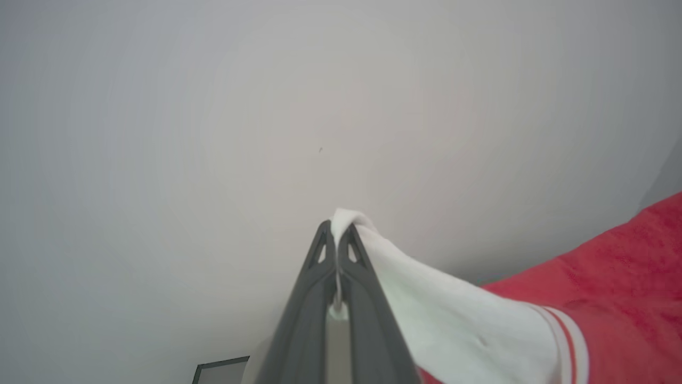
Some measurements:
Estimate the distance from the camera to the spot at (359, 128). I need it in millimeters. Answer in a sentence.
It's roughly 390 mm from the lens.
What's the depth to the spot at (565, 117)? I need it in millimeters. Tell me briefly.
421 mm.
220 mm — is the spot at (306, 214) closer than that to the camera? Return a boolean.
False
camera to the spot at (480, 160) distance pls
I need it in millimeters. Tell me briefly.
Roughly 448 mm.
